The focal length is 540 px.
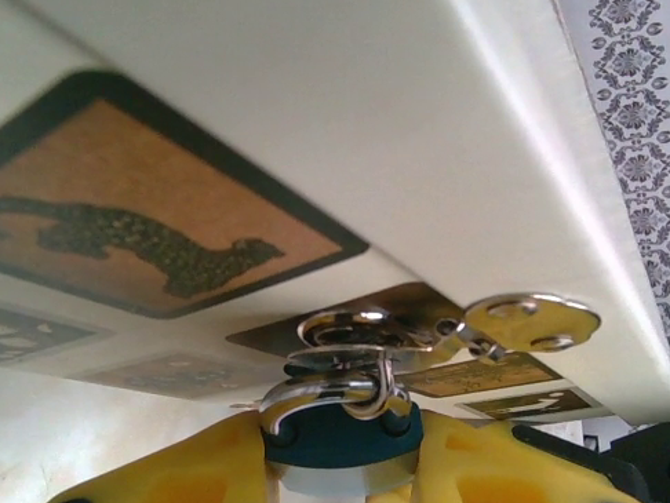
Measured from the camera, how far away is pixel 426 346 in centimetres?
8.6

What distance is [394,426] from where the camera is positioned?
8.4 cm

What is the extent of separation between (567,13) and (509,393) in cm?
63.9

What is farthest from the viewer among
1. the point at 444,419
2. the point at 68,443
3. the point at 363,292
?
the point at 68,443

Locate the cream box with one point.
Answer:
[320, 77]

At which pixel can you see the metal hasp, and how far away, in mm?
[513, 321], 74 mm

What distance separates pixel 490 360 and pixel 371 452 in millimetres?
27

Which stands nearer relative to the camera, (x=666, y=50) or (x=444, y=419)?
(x=444, y=419)

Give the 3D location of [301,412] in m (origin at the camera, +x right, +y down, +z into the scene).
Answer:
(-0.005, 0.025, 0.084)

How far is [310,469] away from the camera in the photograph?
81mm

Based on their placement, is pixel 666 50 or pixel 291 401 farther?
pixel 666 50

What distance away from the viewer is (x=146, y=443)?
146 mm

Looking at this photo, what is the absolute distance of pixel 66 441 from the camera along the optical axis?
0.420 ft

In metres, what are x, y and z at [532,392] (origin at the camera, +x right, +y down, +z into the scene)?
(0.045, 0.032, 0.122)

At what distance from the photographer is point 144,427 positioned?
145 millimetres

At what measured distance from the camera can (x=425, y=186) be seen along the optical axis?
1.89 inches

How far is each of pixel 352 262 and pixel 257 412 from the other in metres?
0.04

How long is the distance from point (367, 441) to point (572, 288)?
3.8 centimetres

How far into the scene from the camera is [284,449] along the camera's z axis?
0.08m

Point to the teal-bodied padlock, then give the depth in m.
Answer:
(342,443), 0.082 m
